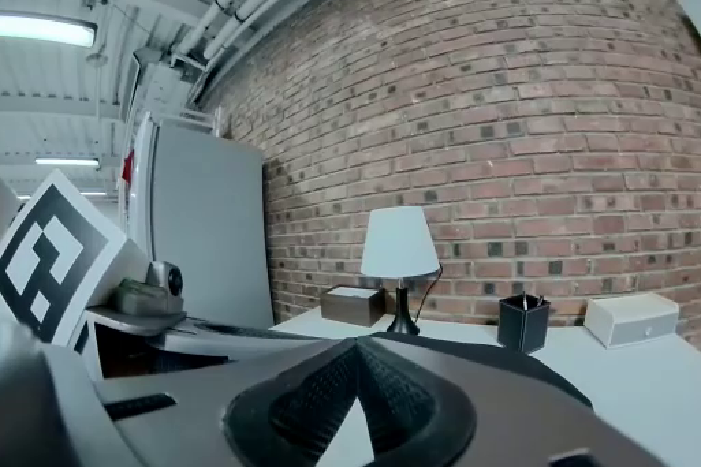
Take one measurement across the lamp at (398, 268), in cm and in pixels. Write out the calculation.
Physical size ~ 16.7 cm
Edges: (363, 262), (427, 273)
Size in pixels = sqrt((427 - 363)**2 + (273 - 262)**2) = 65 px
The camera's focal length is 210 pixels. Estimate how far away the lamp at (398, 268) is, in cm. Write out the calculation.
Distance = focal length * physical size / size in pixels = 210 * 16.7 / 65 = 54.0 cm
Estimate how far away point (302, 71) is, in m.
0.901
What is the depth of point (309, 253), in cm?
92.5
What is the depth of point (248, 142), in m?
1.162
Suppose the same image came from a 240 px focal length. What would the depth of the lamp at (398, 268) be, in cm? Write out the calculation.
Distance = focal length * physical size / size in pixels = 240 * 16.7 / 65 = 61.7 cm
